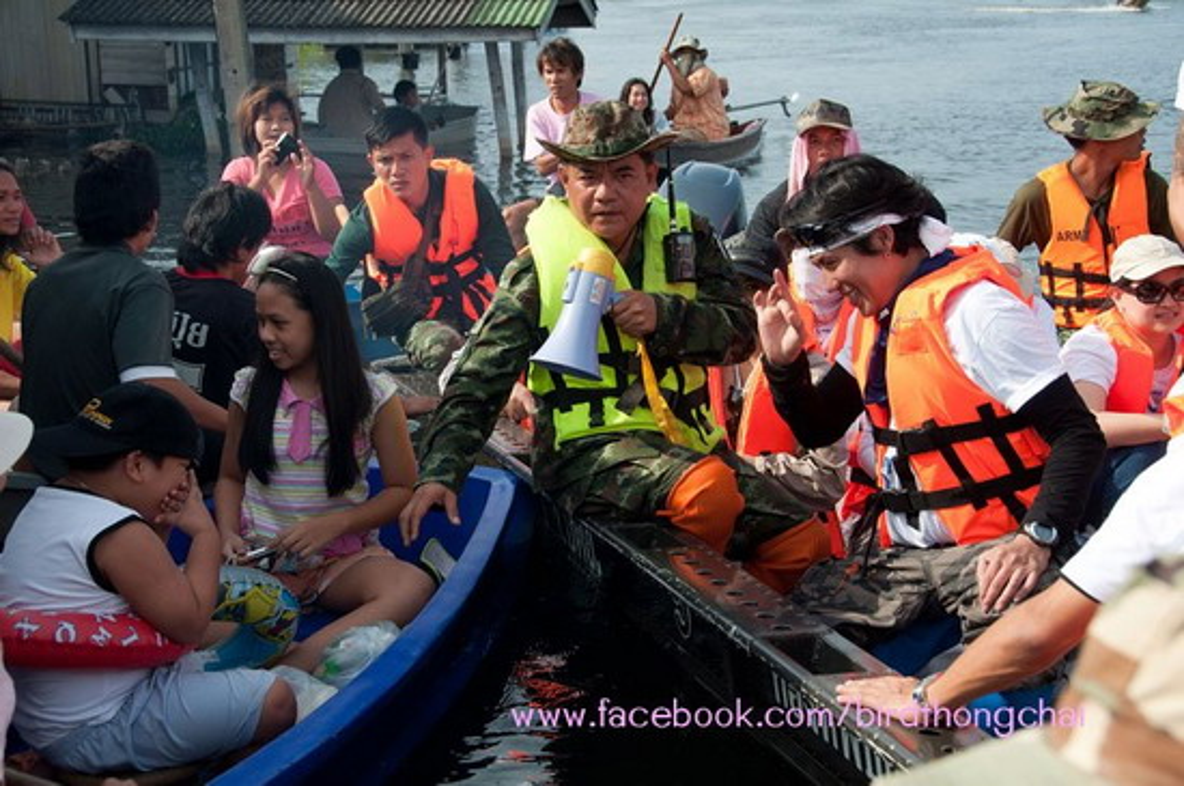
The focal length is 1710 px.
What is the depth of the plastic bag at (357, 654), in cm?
493.8
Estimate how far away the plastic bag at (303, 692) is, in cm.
466.8
